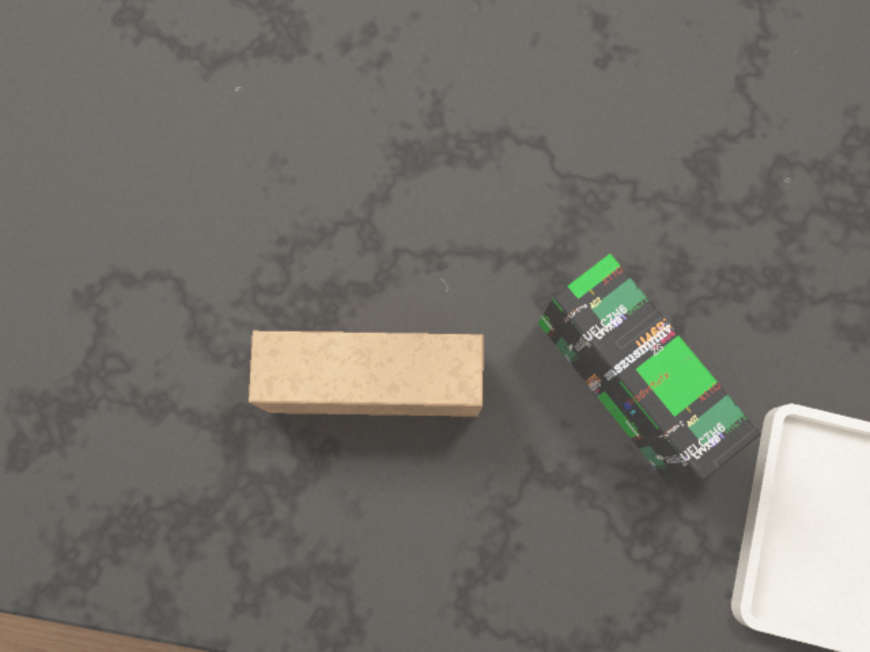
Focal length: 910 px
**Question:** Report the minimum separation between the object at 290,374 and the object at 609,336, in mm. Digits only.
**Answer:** 32

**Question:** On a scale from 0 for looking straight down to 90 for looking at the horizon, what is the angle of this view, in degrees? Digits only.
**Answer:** 11

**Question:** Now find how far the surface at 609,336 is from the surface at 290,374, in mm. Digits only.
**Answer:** 135

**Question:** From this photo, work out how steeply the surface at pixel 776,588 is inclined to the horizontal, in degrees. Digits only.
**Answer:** 0

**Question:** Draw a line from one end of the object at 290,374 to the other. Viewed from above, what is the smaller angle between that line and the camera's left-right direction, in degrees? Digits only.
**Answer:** 1

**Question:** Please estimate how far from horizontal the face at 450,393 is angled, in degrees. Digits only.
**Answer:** 0

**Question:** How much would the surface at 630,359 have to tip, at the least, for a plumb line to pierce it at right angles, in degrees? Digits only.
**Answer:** 0

